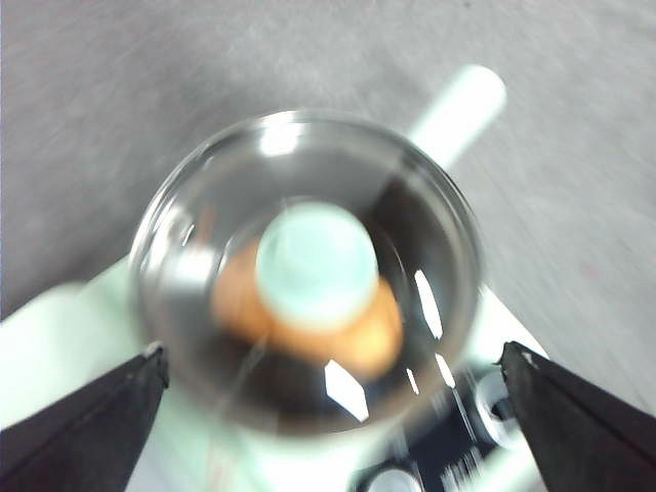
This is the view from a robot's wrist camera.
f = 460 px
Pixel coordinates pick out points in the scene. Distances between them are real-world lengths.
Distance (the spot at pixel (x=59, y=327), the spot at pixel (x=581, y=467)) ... 24.9 cm
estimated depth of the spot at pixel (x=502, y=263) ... 36.7 cm
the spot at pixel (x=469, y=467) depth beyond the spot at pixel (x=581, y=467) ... 18.5 cm
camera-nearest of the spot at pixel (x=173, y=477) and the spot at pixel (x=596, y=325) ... The spot at pixel (x=173, y=477)
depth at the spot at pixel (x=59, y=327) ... 24.7 cm
